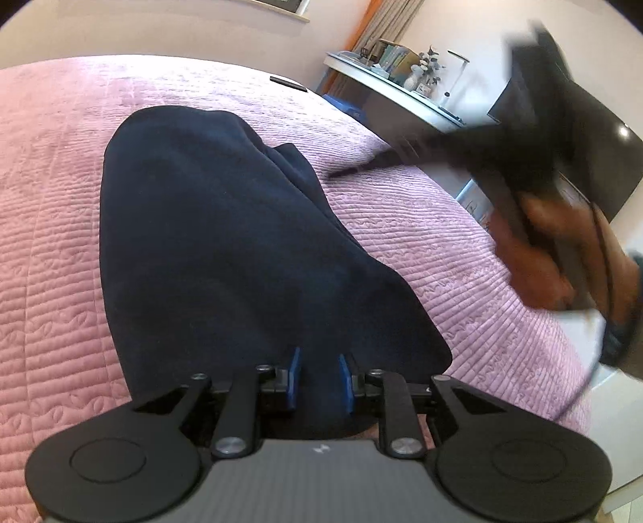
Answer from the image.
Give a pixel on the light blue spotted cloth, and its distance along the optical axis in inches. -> I can't see the light blue spotted cloth here.
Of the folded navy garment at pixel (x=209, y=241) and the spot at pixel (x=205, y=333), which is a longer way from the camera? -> The folded navy garment at pixel (x=209, y=241) is farther.
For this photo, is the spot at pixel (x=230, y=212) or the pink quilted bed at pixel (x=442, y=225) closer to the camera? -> The spot at pixel (x=230, y=212) is closer to the camera.
